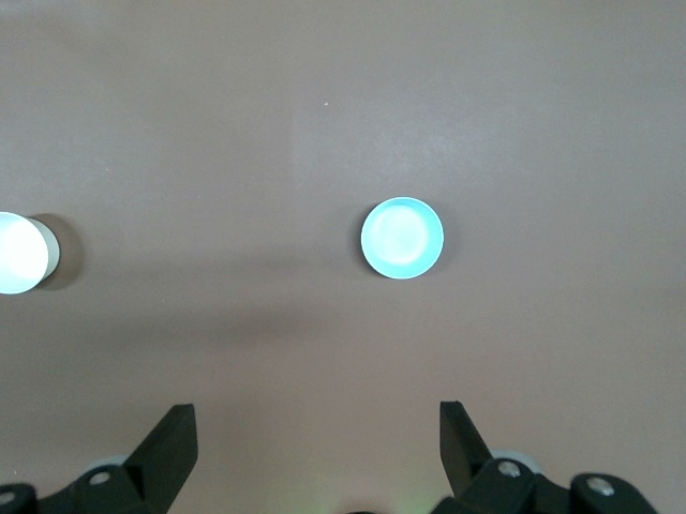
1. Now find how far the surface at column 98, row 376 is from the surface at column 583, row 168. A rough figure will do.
Roughly 85 cm.
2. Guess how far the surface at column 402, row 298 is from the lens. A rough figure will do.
About 66 cm.
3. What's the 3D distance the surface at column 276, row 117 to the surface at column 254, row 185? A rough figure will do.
That's roughly 11 cm.
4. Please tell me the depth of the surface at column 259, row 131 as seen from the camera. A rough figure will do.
Roughly 62 cm.
